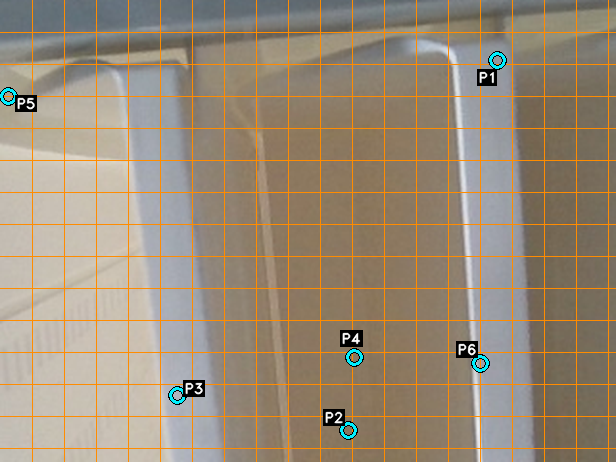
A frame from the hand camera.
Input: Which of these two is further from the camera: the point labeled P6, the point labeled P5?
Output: the point labeled P5
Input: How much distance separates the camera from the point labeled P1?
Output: 15.2 centimeters
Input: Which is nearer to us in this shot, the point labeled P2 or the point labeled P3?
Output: the point labeled P3
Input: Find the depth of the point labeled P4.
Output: 49.6 centimeters
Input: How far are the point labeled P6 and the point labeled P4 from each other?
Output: 34.3 centimeters
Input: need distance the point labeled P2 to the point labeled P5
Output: 37.2 centimeters
